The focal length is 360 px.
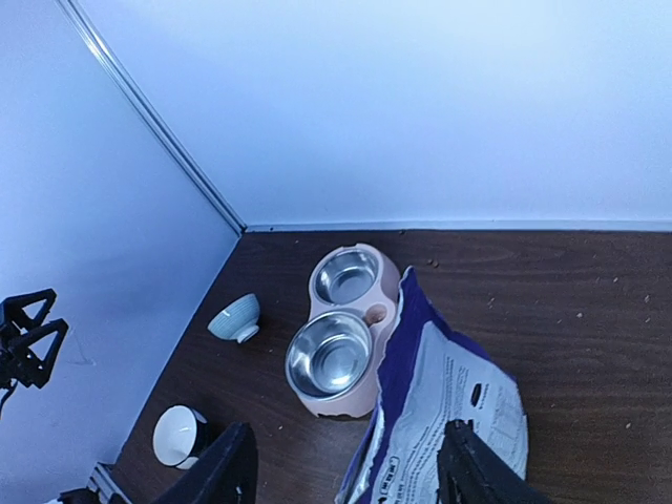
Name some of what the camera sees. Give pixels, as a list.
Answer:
- bag (453, 415)

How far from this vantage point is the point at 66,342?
1.857ft

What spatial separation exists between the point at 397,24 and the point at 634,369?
21.73 inches

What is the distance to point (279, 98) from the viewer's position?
58.1cm

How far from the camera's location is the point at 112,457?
0.614 metres

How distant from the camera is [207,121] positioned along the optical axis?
0.689 meters

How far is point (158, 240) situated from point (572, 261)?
85.0 cm

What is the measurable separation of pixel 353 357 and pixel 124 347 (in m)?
0.540

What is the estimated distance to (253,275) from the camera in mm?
789

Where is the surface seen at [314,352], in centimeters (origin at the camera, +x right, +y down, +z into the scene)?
(-4.2, 16.0, 53.8)

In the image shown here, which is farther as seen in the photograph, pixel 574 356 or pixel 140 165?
pixel 140 165

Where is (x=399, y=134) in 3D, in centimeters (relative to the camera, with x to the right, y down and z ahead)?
(9.4, -18.6, 55.5)

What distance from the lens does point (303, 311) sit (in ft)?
2.140

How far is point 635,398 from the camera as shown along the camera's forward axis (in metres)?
0.310

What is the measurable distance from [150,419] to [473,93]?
0.842 meters

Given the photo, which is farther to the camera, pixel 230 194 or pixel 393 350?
pixel 230 194

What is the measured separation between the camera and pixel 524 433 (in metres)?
0.281

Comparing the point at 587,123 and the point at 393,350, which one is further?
the point at 587,123
